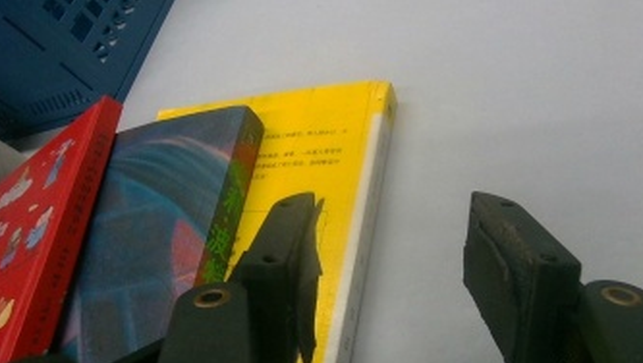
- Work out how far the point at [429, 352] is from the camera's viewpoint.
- Approx. 13.7 centimeters
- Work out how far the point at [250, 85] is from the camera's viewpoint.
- Approx. 26.6 centimeters
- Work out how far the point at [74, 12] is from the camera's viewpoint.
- Approx. 30.4 centimeters
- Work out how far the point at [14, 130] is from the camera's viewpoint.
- Approx. 36.1 centimeters
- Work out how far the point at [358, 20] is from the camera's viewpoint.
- Approx. 25.6 centimeters
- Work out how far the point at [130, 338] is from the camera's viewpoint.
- Approx. 15.3 centimeters
